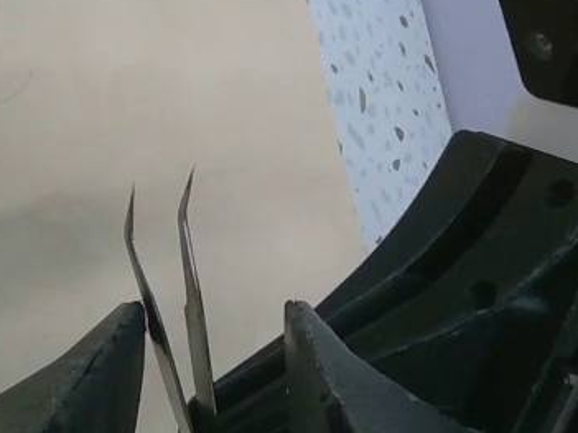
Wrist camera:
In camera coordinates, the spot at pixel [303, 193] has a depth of 0.513 m.
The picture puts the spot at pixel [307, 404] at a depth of 0.103 m.
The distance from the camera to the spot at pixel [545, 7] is 0.180 m.
